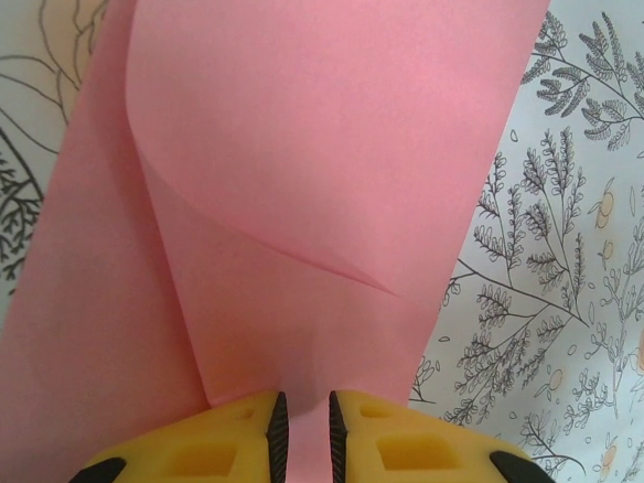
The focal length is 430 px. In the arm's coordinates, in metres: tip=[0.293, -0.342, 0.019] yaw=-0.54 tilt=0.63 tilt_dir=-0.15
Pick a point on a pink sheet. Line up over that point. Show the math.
Pink sheet: at (313, 128)
Spot straight below the gripper: (298, 400)
Error right in the image ≈ 0.004 m
Error up in the image ≈ 0.059 m
Image right, in the arm's axes = (cos(yaw), sin(yaw)) = (cos(-0.54), sin(-0.54)) = (0.858, -0.514)
Image up, in the arm's axes = (-sin(yaw), cos(yaw)) = (0.514, 0.858)
Move = error right * image right + error up * image up = 0.004 * (0.858, -0.514) + 0.059 * (0.514, 0.858) = (0.034, 0.049) m
Target = tip + move = (0.293, -0.342) + (0.034, 0.049) = (0.327, -0.293) m
Distance to move = sqrt(0.034^2 + 0.049^2) = 0.060 m
Lined up to begin with (within 0.02 m)? 0.060 >= 0.02, so no
